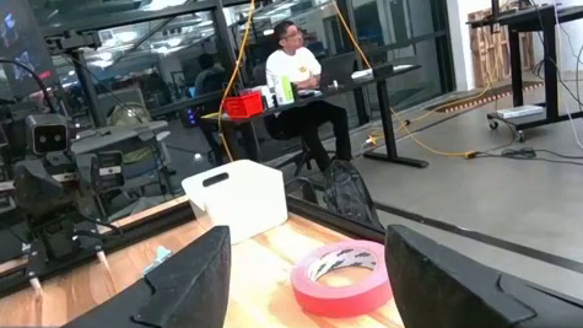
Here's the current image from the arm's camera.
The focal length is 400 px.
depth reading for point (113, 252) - 0.71 meters
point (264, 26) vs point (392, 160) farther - point (264, 26)
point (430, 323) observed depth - 0.08 meters
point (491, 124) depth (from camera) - 3.82 meters
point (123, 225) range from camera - 0.81 meters
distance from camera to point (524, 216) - 2.22 meters
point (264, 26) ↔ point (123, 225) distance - 3.79 meters
